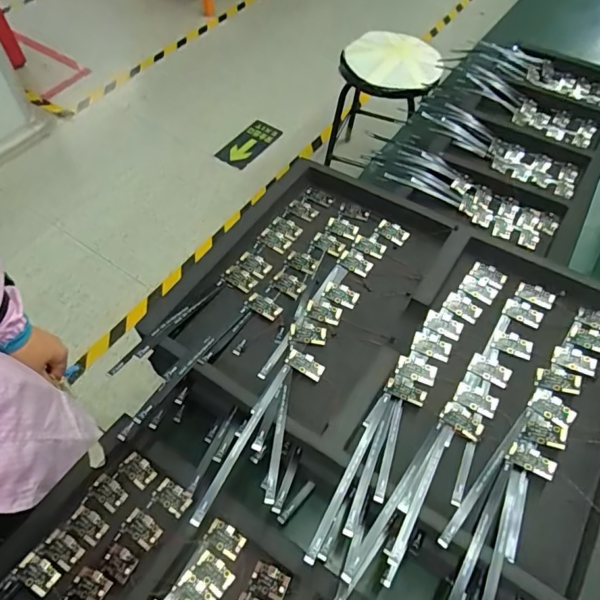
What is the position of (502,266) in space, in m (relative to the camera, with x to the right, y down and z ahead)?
(0.224, -0.038, 0.509)

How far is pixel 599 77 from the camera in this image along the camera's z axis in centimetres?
81.6

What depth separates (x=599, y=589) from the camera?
1.060ft

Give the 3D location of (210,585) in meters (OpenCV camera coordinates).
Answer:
(-0.080, 0.254, 0.409)

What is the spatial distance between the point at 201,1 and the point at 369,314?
92.15 inches

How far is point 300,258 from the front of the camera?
1.696ft

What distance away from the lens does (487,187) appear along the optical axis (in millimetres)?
639

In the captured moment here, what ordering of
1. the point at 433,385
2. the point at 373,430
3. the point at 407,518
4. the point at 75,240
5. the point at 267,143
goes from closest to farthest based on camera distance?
the point at 407,518, the point at 373,430, the point at 433,385, the point at 75,240, the point at 267,143

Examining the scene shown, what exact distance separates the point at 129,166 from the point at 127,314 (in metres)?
0.734

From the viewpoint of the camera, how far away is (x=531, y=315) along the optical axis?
18.87 inches

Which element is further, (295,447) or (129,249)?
(129,249)

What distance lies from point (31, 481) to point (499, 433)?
426 millimetres

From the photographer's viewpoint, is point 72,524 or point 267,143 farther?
point 267,143

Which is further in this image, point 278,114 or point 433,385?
point 278,114

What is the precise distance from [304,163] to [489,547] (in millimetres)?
446

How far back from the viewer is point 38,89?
200.4 centimetres

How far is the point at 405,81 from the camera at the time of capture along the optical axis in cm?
137.4

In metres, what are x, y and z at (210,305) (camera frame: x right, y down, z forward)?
(-0.092, 0.006, 0.473)

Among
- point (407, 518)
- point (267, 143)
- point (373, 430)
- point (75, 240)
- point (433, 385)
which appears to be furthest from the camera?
point (267, 143)

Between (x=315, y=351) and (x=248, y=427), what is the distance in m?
0.106

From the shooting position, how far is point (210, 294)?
0.481 meters

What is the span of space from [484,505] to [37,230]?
64.75 inches

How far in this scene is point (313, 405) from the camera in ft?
1.371
